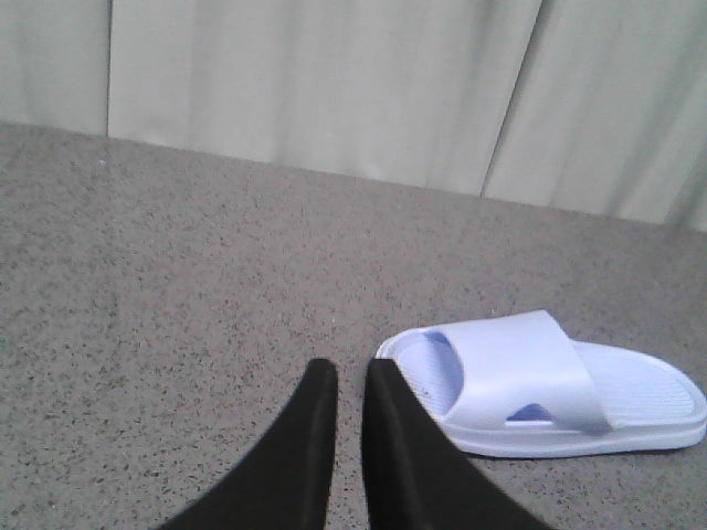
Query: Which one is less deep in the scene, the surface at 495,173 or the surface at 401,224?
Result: the surface at 401,224
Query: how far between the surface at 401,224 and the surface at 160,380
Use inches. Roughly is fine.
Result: around 12 in
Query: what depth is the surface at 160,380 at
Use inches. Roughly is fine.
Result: around 13 in
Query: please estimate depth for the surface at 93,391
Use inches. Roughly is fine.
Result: around 12 in
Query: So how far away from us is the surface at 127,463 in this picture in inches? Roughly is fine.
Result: around 11 in
